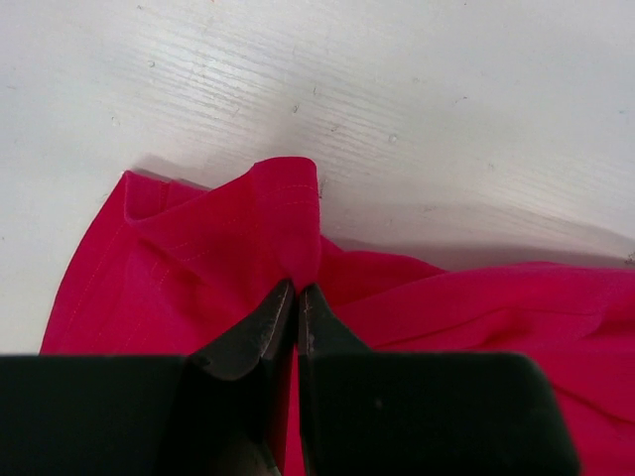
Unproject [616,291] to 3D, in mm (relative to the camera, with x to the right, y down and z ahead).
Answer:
(157, 24, 199)

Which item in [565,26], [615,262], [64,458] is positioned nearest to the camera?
[64,458]

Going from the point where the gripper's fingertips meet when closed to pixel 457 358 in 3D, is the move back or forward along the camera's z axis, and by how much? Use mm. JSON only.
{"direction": "back", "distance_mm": 115}

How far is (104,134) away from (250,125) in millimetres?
70

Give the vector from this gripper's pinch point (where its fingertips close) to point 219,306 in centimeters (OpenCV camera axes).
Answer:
(-4.1, 1.4, 4.2)

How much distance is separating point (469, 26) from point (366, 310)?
0.146 meters

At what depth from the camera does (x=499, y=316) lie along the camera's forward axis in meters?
0.199

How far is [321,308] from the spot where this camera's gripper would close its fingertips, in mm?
40

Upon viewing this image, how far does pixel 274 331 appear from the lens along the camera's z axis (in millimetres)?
93

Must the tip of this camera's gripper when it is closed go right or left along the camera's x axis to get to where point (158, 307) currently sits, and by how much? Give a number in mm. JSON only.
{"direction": "left", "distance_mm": 73}

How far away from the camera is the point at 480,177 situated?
20.6cm

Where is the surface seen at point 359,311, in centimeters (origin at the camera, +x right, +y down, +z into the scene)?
(2.3, 3.4, 19.4)

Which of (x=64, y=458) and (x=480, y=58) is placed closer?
(x=64, y=458)

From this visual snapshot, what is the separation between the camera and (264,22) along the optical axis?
17.7 centimetres

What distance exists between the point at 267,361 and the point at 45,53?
186 mm

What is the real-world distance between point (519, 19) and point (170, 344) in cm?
23.6

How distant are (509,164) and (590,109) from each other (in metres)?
0.049

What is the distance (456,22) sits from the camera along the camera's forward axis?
183 mm

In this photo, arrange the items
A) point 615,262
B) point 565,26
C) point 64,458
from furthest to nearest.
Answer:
1. point 615,262
2. point 565,26
3. point 64,458

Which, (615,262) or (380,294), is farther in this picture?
(615,262)

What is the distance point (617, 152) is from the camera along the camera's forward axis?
208 mm

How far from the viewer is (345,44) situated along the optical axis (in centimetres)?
18.2

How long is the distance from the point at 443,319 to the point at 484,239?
0.184 ft

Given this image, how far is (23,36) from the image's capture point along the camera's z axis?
0.171 meters

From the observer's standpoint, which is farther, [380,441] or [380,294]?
[380,294]

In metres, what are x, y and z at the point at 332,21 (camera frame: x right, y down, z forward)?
(0.009, -0.104, 0.179)

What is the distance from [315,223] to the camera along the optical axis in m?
0.174
